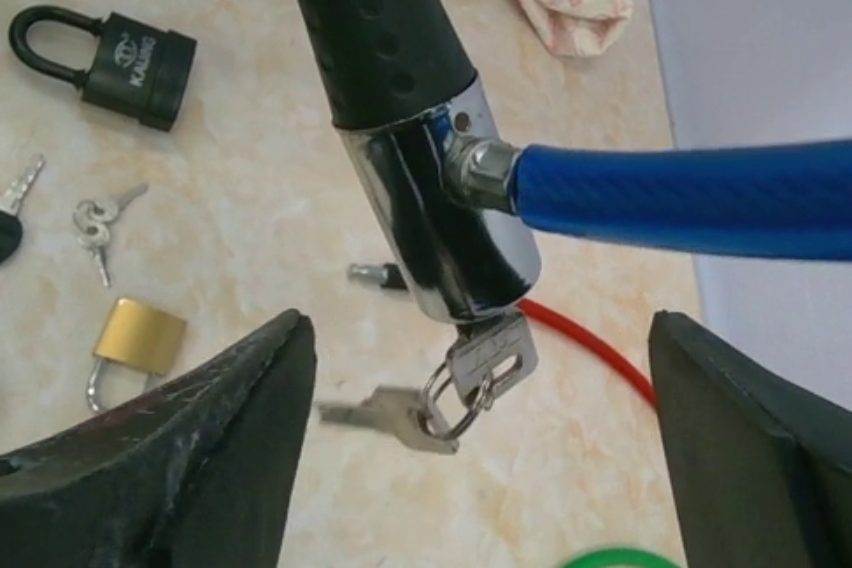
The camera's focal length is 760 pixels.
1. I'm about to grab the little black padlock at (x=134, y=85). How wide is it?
The little black padlock at (x=134, y=85): about 5.0 cm.
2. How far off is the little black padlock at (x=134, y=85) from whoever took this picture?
It's 40.8 cm away.
